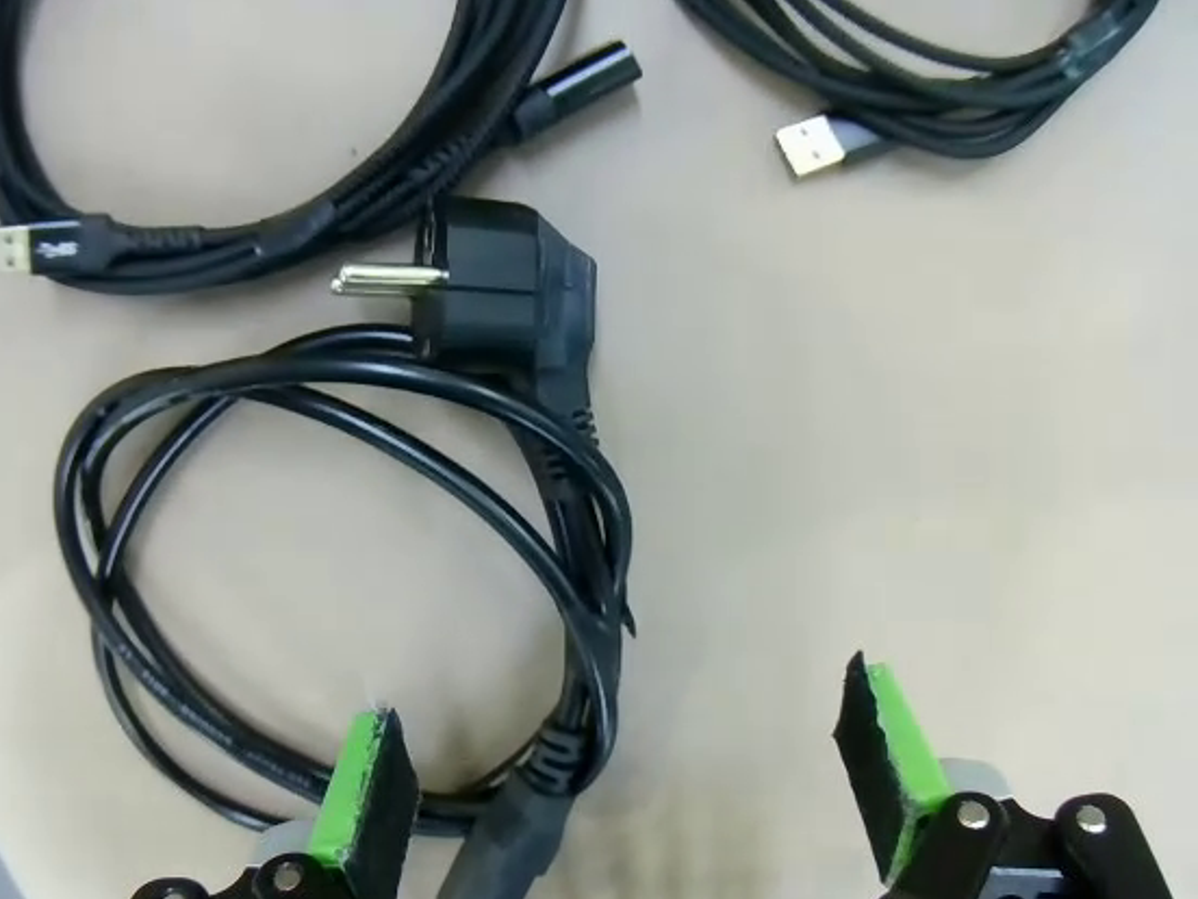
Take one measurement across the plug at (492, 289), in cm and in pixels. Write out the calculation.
Actual span ≈ 3.6 cm
Opposite edges: (456, 369), (530, 210)
Span in pixels = sqrt((530 - 456)^2 + (369 - 210)^2) = 175 px
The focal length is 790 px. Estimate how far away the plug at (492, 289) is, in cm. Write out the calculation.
Distance = focal length * actual span / span in pixels = 790 * 3.6 / 175 = 16.3 cm
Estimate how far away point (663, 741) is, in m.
0.214
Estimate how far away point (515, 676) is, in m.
0.211
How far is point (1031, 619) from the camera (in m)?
0.192
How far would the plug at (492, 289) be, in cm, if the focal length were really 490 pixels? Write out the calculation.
Distance = focal length * actual span / span in pixels = 490 * 3.6 / 175 = 10.1 cm
